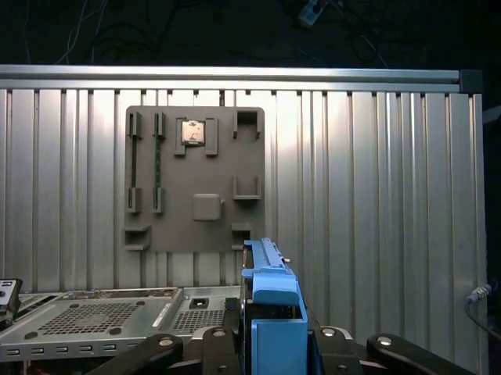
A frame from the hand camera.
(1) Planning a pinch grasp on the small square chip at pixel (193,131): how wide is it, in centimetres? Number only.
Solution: 3.3
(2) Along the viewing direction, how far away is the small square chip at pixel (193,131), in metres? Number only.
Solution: 0.455
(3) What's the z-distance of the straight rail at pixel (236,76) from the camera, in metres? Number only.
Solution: 0.480
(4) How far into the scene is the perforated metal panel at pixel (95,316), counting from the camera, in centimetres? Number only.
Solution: 34.4
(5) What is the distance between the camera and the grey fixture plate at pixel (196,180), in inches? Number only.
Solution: 18.1
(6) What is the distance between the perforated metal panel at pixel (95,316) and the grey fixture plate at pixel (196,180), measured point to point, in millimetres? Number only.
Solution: 218
